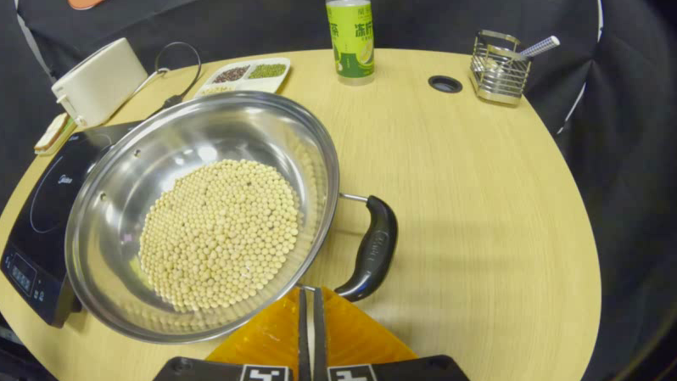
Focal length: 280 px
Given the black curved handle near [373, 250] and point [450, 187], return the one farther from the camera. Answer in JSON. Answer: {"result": "point [450, 187]"}
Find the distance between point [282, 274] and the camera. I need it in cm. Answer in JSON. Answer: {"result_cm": 21.0}
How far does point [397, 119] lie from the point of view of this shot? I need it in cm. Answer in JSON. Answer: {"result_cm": 34.2}
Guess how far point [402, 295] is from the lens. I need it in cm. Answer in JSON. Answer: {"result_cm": 20.3}
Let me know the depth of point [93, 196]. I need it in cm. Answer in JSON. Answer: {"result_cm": 22.0}
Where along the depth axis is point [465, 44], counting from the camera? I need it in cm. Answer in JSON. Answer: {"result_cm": 55.2}
